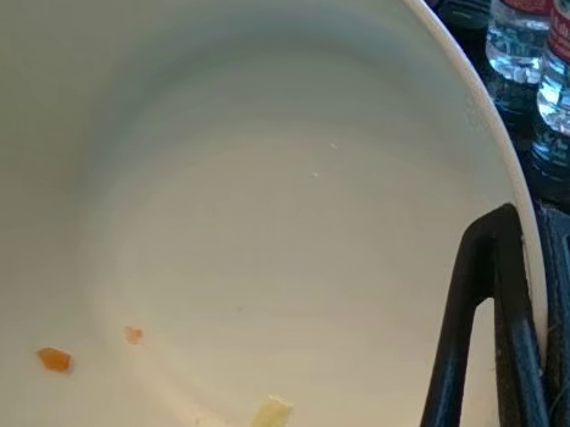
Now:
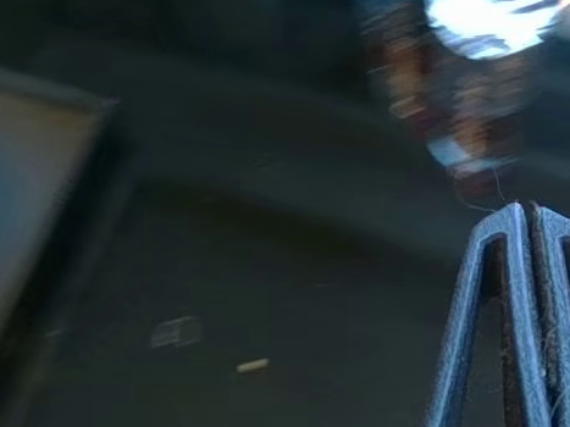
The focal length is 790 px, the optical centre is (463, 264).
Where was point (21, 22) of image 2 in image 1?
hidden
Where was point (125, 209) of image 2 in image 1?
hidden
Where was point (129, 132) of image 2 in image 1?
hidden
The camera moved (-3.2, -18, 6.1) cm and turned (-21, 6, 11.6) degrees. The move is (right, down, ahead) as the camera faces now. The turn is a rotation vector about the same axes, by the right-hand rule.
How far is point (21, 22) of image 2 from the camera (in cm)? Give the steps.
Match in image 1: hidden, so can't triangulate
Depth ≈ 43.9 cm
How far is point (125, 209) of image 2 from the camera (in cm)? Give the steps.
Match in image 1: hidden, so can't triangulate
Depth ≈ 40.2 cm
